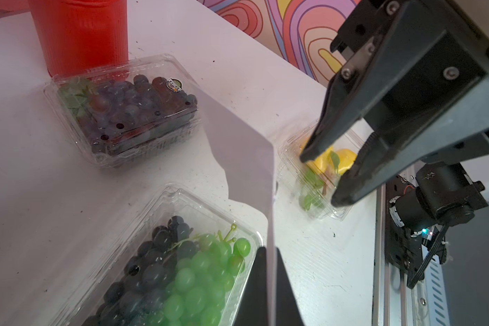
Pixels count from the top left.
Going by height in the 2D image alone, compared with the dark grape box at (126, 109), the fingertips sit lower.
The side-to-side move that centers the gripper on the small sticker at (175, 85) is 13 centimetres to the left.
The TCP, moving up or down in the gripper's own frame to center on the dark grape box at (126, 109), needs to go 2 centimetres down.
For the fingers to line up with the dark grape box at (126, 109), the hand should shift 17 centimetres to the left.
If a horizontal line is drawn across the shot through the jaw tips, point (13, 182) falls above it.
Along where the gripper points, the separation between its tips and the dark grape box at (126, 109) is 20 centimetres.
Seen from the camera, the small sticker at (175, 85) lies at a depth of 34 centimetres.
